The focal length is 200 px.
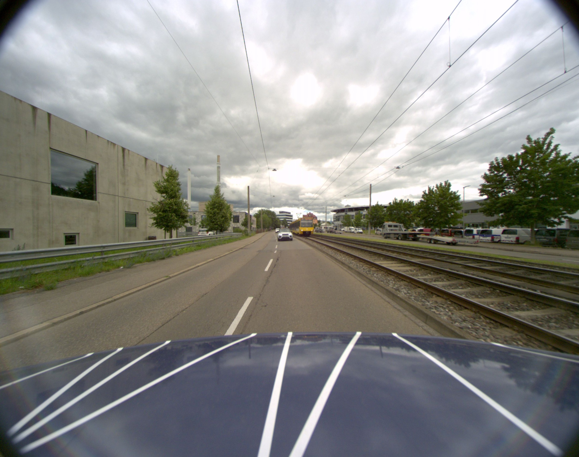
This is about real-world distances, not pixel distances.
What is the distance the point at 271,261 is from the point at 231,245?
429 inches

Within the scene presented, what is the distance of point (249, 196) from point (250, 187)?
215cm

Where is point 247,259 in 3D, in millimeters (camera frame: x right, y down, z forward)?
(-2453, 1636, 11516)

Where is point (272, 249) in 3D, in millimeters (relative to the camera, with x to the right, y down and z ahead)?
(-1518, 1571, 17053)

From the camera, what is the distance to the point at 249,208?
5082 centimetres

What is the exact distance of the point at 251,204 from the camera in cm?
5109

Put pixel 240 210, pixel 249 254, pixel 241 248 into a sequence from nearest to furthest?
pixel 249 254, pixel 241 248, pixel 240 210

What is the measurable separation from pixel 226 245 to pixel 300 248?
25.3 ft

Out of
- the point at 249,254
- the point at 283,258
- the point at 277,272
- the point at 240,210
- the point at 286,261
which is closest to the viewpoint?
the point at 277,272

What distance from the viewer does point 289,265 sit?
30.4 ft

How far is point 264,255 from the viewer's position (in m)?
13.9

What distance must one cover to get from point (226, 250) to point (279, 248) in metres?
4.43

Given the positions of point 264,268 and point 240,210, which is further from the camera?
point 240,210

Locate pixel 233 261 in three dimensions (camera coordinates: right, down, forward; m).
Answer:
(-3.17, 1.69, 11.24)

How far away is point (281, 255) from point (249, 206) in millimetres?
39774

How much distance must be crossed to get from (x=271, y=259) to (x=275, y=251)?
3.87 meters

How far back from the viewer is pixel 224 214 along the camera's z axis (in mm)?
26823

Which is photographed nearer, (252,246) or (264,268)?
(264,268)

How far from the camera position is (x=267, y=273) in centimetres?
778

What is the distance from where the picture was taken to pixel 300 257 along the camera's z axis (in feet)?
40.2

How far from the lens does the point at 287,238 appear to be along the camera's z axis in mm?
25778

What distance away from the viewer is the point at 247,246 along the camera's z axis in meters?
20.4

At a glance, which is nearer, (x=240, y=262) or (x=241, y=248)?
(x=240, y=262)
